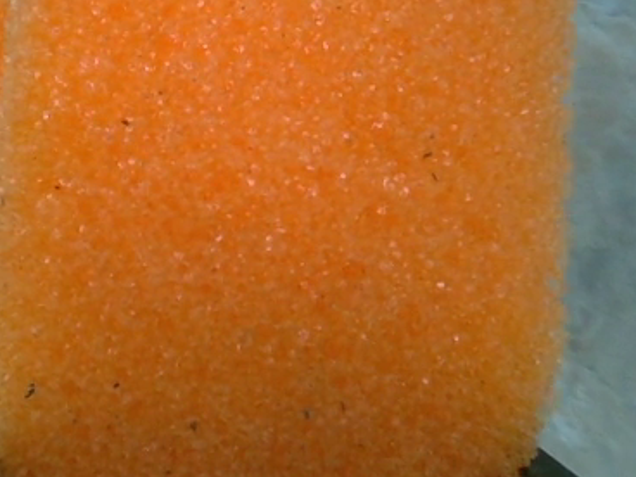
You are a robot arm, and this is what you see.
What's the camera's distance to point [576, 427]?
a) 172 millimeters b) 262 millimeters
a) 172 millimeters
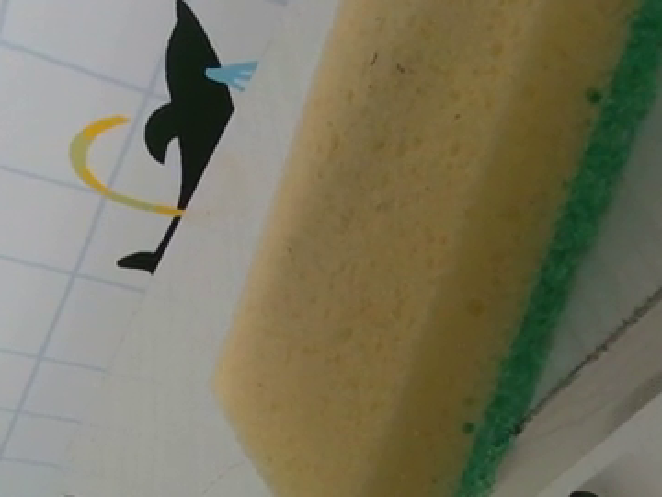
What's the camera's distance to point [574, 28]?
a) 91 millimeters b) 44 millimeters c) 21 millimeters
a) 91 millimeters
